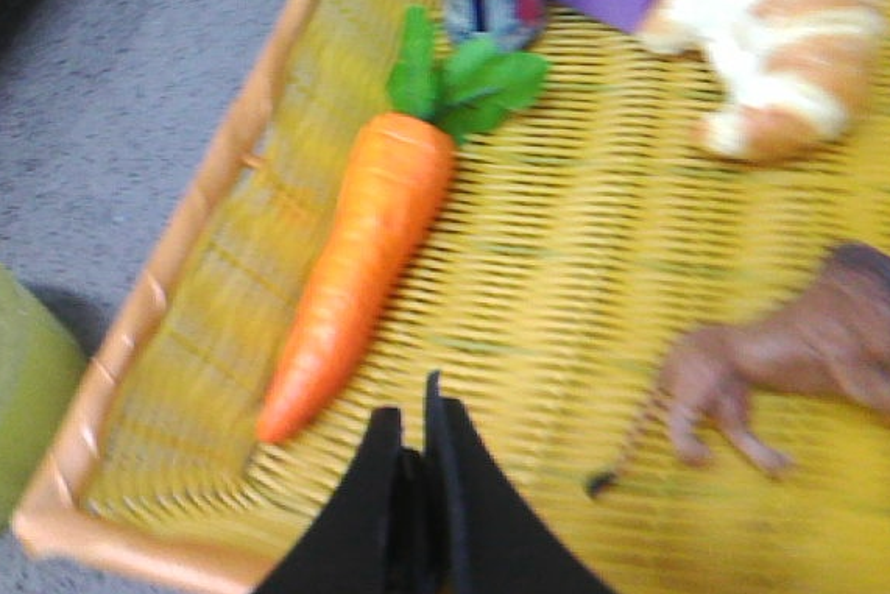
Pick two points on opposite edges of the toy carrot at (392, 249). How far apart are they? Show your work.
True size ≈ 16.0 cm
Edge pixels: (331, 401), (478, 38)
Size in pixels = √((478 − 331)² + (401 − 38)²) = 392 px
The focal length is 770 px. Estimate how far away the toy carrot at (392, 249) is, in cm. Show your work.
Distance from the camera = focal length × true size ÷ size in pixels = 770 × 16.0 ÷ 392 = 31.4 cm
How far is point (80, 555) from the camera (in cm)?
20.1
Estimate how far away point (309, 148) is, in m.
0.32
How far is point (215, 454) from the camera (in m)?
0.26
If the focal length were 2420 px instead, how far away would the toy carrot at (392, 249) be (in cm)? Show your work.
Distance from the camera = focal length × true size ÷ size in pixels = 2420 × 16.0 ÷ 392 = 98.8 cm
